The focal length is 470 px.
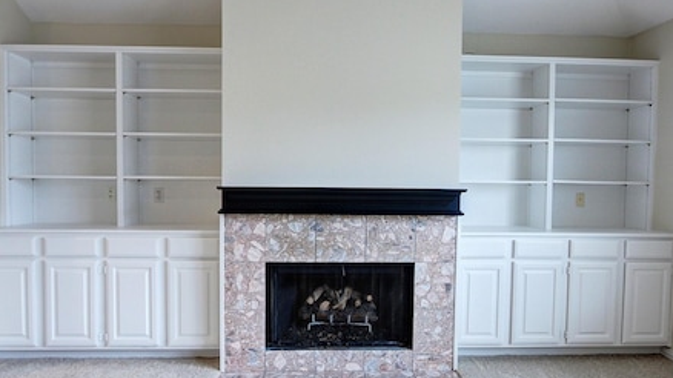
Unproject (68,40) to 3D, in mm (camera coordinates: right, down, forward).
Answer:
(-2161, -1194, 3808)

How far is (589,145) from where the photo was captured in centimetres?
393

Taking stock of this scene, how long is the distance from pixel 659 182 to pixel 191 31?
3.91 meters

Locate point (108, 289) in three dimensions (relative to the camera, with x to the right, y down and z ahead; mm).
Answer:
(-1581, 699, 3241)

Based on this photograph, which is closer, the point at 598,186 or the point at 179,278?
the point at 179,278

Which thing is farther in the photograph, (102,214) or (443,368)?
(102,214)

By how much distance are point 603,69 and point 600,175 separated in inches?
34.5

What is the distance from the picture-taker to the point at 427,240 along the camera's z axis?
10.3ft

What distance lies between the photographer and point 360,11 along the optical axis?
3.11 metres

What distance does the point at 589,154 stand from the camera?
155 inches

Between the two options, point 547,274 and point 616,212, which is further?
point 616,212

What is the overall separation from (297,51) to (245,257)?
4.62 feet

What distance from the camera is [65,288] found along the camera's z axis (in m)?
3.24

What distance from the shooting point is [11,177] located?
3545mm

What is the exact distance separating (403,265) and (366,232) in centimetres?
36

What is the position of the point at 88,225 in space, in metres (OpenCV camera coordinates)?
(-1.95, 0.29, 3.68)

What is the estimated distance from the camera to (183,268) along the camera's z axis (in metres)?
3.24

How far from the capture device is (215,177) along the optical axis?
12.3 feet

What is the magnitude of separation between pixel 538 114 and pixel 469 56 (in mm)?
791

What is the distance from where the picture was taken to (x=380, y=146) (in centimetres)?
313

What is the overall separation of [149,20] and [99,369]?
2659 millimetres
